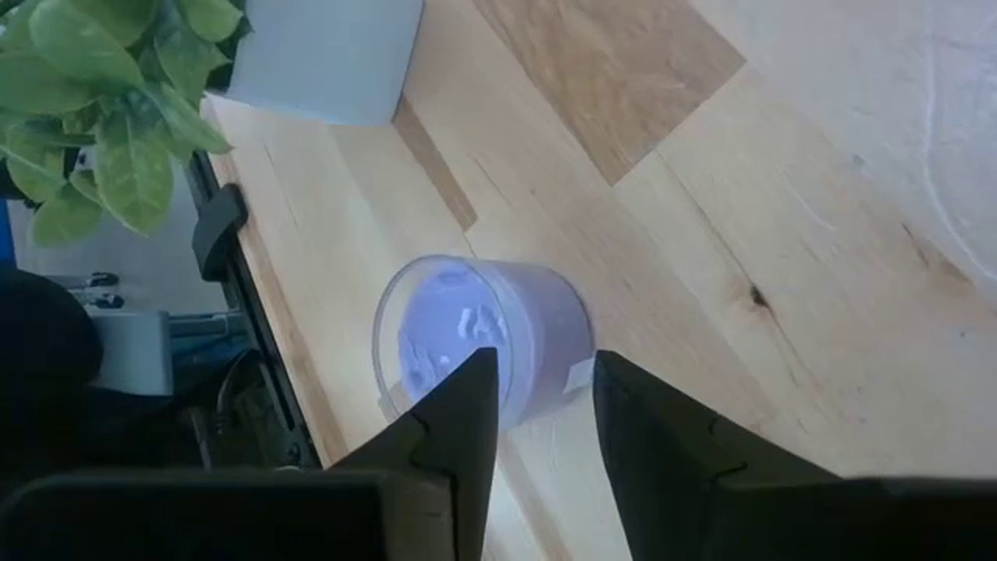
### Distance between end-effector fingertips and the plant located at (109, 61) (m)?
0.106

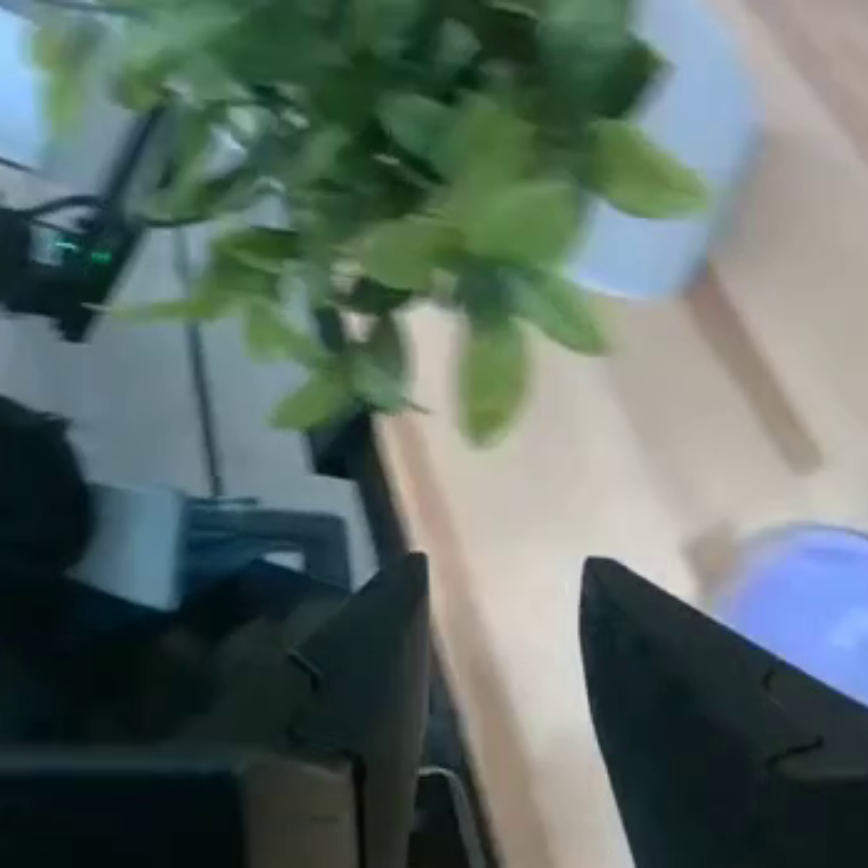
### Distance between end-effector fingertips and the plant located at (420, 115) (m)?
0.069

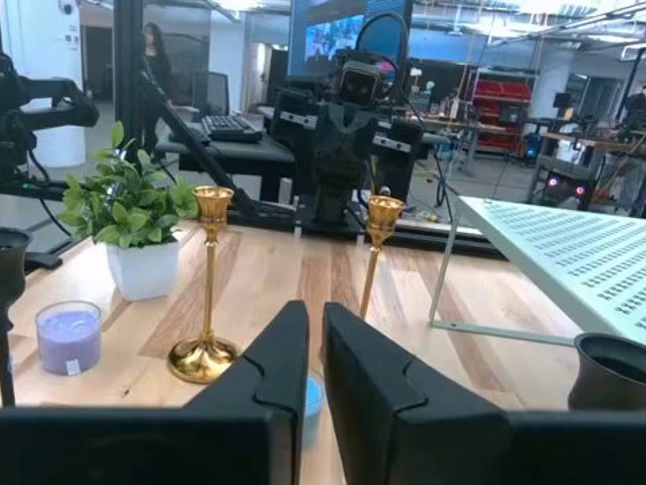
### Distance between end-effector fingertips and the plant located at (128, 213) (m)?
0.344

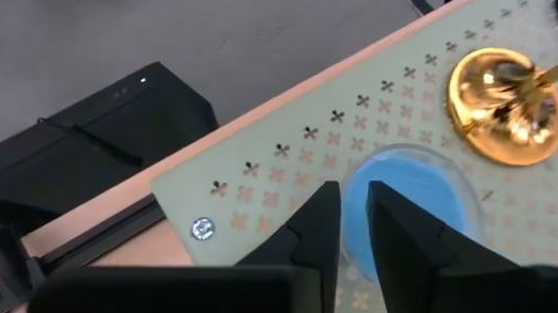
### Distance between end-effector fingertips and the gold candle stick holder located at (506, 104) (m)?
0.111

